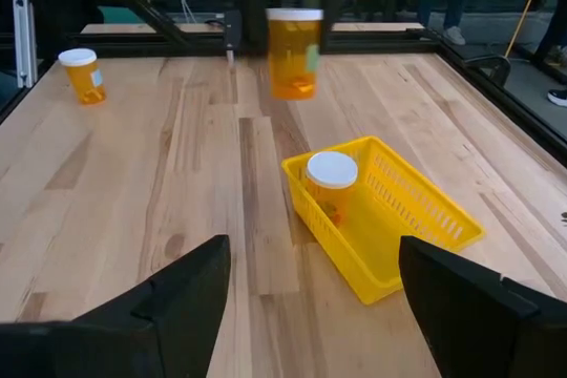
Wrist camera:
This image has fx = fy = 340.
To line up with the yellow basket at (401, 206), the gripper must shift right.
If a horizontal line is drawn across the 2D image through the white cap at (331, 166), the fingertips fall below it.
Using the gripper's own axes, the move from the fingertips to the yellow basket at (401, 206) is 4.1 inches right, 3.1 inches down and 8.7 inches forward.
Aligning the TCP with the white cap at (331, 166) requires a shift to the right.
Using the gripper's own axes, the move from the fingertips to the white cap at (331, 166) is 1.1 inches right, 1.3 inches down and 7.8 inches forward.
